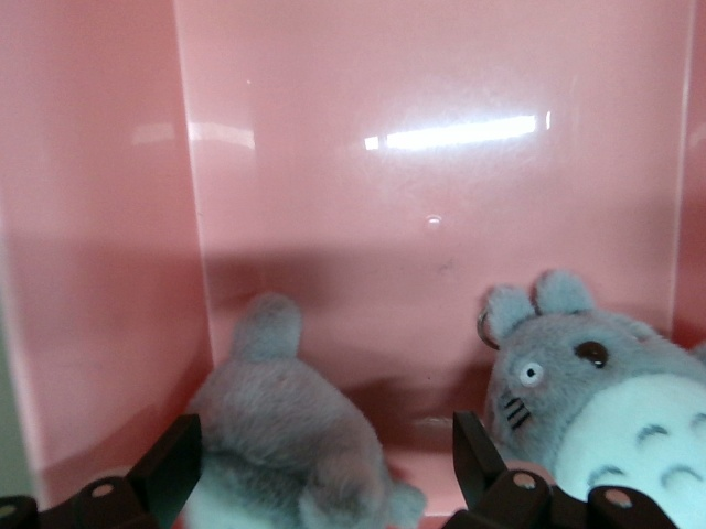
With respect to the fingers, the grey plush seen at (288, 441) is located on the left.
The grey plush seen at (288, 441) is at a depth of fourteen centimetres.
